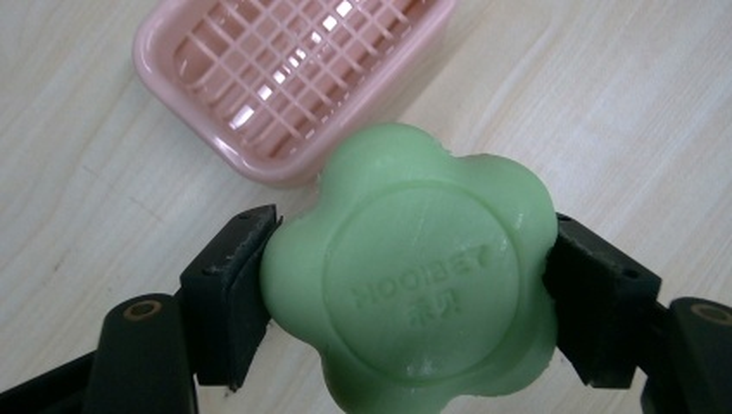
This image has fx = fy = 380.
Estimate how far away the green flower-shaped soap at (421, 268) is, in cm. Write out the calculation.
Real span ~ 5.9 cm
Edges: (261, 268), (544, 268)
Apparent span = 544 - 261 = 283 px
Depth = focal length * real span / apparent span = 380 * 5.9 / 283 = 7.9 cm
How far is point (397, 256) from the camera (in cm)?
7.4
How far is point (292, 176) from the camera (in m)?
0.15
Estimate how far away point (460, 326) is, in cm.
7.6
